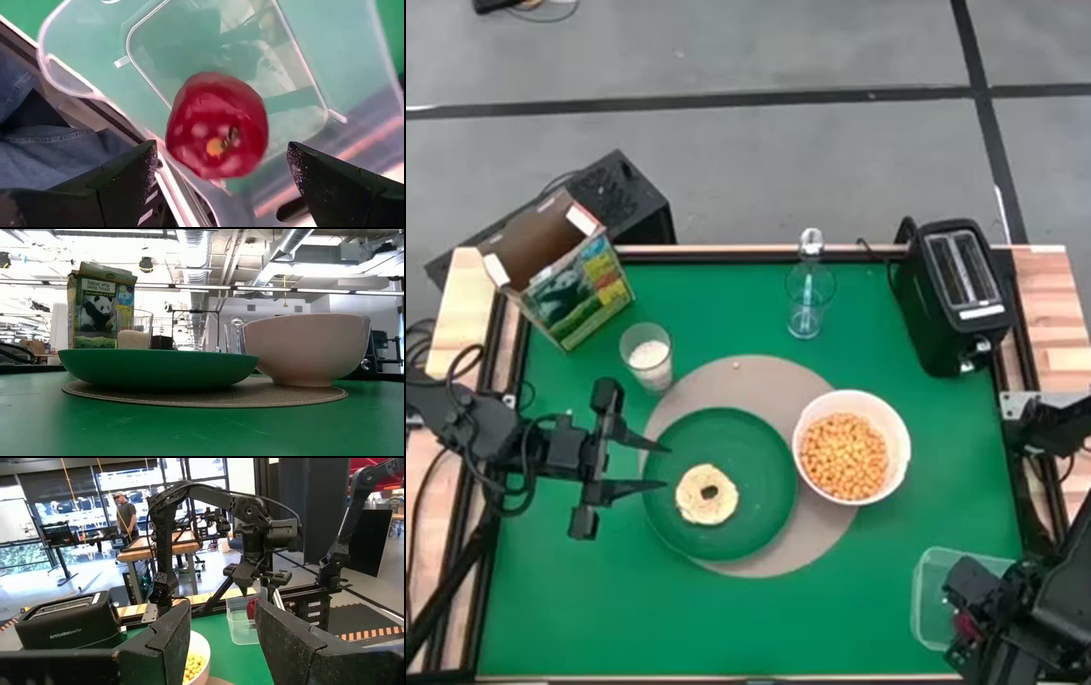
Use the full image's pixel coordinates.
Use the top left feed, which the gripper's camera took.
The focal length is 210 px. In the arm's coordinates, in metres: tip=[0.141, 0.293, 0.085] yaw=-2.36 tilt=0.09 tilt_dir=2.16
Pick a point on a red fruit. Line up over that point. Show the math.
Red fruit: at (216, 125)
Where the gripper would land: (224, 147)
Gap right in the image ≈ -0.004 m
Gap up in the image ≈ 0.013 m
Image right, in the arm's axes = (cos(yaw), sin(yaw)) = (cos(-2.36), sin(-2.36)) = (-0.710, -0.704)
Image up, in the arm's axes = (-sin(yaw), cos(yaw)) = (0.704, -0.710)
Move = gap right × image right + gap up × image up = -0.004 × (-0.710, -0.704) + 0.013 × (0.704, -0.710) = (0.012, -0.006) m
Target = tip + move = (0.141, 0.293) + (0.012, -0.006) = (0.153, 0.287) m
Length of the move = √(0.012² + (-0.006)²) = 0.013 m
Lined up to begin with (within 0.02 m)? 0.013 < 0.02, so yes
